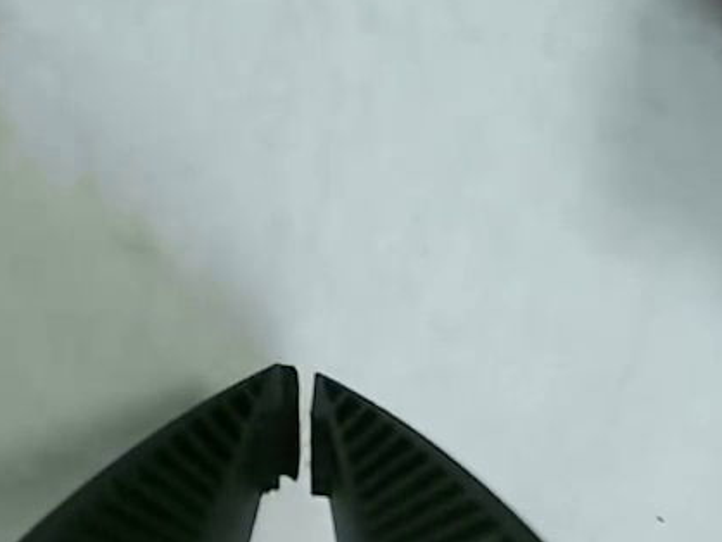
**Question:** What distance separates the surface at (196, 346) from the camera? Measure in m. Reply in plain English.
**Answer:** It's 0.132 m away.

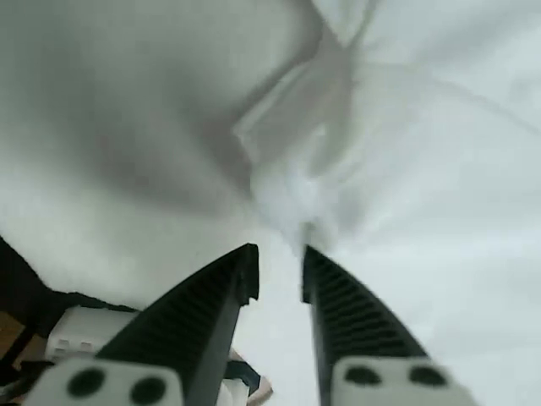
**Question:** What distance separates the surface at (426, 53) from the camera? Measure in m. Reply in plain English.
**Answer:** It's 0.098 m away.

